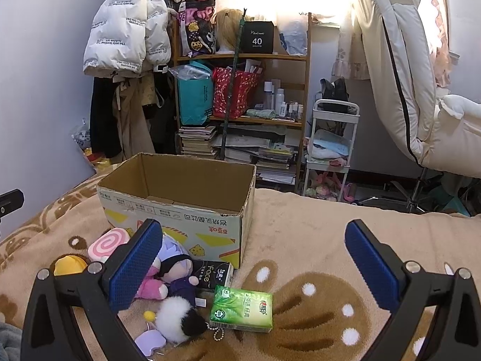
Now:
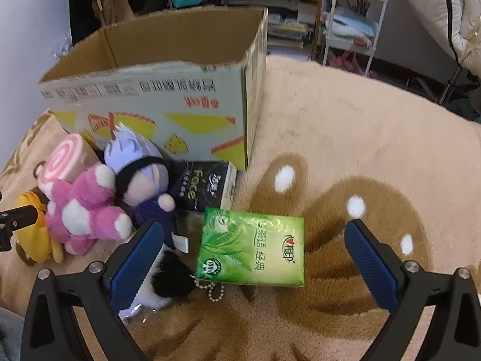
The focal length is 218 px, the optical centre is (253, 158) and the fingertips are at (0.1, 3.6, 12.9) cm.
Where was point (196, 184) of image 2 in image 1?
[209, 273]
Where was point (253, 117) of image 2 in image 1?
[244, 238]
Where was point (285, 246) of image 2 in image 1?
[261, 306]
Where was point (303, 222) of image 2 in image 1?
[271, 296]
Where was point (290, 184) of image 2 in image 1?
[266, 277]
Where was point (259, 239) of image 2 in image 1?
[246, 301]
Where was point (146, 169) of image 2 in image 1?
[182, 261]
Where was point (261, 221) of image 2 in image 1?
[247, 293]
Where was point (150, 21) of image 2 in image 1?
[177, 159]
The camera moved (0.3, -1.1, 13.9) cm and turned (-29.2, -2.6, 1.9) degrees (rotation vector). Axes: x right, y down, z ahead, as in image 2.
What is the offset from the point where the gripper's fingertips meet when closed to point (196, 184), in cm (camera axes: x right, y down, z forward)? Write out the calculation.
Match in image 1: (209, 273)
Lens distortion: too large to triangulate
Depth by eye ~ 17.7 cm
Right of the camera ~ -4.8 cm
Down from the camera ~ 2.2 cm
Offset = (right, down, depth) - fingertips = (-4.8, 2.2, 17.7) - (0.1, 3.6, 12.9) = (-4.9, -1.4, 4.8) cm
Would closing now pinch that exact spot? no
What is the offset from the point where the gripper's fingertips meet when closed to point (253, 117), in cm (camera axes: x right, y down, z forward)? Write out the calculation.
Match in image 1: (244, 238)
Lens distortion: small
Corrected for the turn = (244, 238) rotated by (29.2, 2.6, -1.9) degrees = (255, 123)
Disparity in y = 123 - 117 = 6 px, too small to triangulate
Depth by eye ~ 19.0 cm
Right of the camera ~ -0.1 cm
Down from the camera ~ -3.7 cm
Offset = (right, down, depth) - fingertips = (-0.1, -3.7, 19.0) - (0.1, 3.6, 12.9) = (-0.2, -7.3, 6.1) cm
Would closing now pinch that exact spot? no
